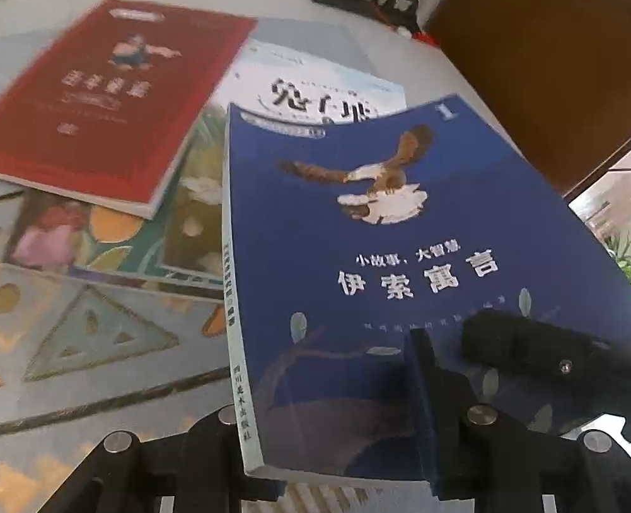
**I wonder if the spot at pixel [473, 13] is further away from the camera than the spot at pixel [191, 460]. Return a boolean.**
True

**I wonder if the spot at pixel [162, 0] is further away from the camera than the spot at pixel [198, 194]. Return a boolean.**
True

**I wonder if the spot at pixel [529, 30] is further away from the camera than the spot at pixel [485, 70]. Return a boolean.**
False

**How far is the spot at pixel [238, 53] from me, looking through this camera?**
26.9 cm.

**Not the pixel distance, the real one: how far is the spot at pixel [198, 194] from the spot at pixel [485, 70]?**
43.8 cm.

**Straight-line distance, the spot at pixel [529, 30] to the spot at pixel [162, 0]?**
43.6 cm.

